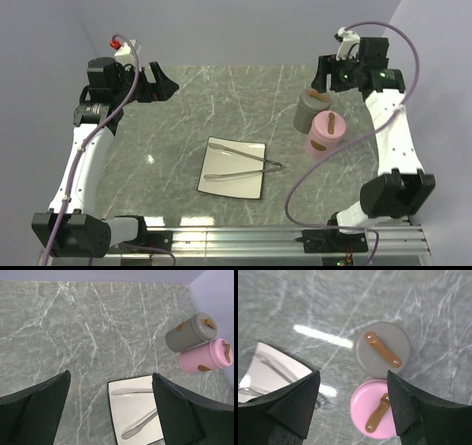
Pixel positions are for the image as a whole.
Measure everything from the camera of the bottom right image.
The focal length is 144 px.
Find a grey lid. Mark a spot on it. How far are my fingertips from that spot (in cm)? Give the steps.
Where the fingertips would meet: pixel (352, 374), depth ≈ 14.9 cm
Grey lid: pixel (384, 348), depth ≈ 24.9 cm
Forward = object depth − fingertip depth = 24.9 − 14.9 = 10.0 cm
Right of the fingertips ≈ 5.1 cm
Down from the fingertips ≈ -3.3 cm
Total distance = √(forward² + right² + down²) = √(10.0² + 5.1² + (-3.3)²) = 11.7 cm
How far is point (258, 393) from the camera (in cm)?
46.0
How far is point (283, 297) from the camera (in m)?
0.48
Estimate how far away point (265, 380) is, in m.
0.46
